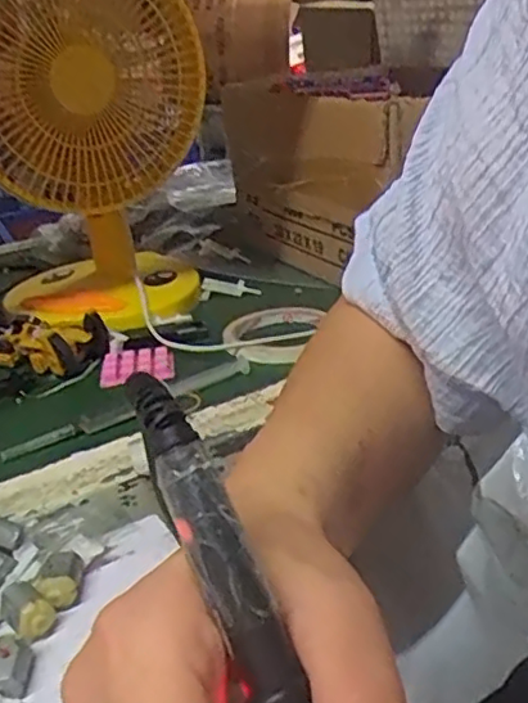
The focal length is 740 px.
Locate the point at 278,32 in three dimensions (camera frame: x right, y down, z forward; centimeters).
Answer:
(3.6, -82.1, 191.0)

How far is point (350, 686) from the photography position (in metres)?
0.16

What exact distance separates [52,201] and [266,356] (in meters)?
0.22

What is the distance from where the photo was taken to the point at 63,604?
37.3 cm

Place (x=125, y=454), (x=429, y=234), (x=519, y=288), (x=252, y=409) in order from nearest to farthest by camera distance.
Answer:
1. (x=519, y=288)
2. (x=429, y=234)
3. (x=125, y=454)
4. (x=252, y=409)

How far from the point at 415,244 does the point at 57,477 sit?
264mm

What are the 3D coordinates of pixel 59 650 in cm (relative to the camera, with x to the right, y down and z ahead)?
(-9.9, 14.5, 35.9)

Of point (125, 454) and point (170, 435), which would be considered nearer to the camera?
point (170, 435)

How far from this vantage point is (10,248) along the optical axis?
3.063ft

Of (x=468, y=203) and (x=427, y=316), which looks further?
(x=427, y=316)

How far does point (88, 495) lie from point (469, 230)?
27.6cm

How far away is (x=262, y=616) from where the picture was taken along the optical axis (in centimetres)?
17.1

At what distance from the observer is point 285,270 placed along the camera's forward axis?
77.3cm

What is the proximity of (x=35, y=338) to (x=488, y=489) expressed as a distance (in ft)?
1.42

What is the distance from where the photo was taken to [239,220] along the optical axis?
0.88 metres

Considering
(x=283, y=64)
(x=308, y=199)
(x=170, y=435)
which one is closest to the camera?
(x=170, y=435)

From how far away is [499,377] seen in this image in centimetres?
32.2

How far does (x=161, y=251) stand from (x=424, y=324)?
55.6 centimetres

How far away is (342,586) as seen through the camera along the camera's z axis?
18.2 cm

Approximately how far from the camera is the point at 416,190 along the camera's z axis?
32.9 centimetres

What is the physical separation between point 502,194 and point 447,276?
2.30 inches

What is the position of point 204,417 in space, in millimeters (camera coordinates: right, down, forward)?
(-41, 45, 510)

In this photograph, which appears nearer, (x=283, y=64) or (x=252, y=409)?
(x=252, y=409)
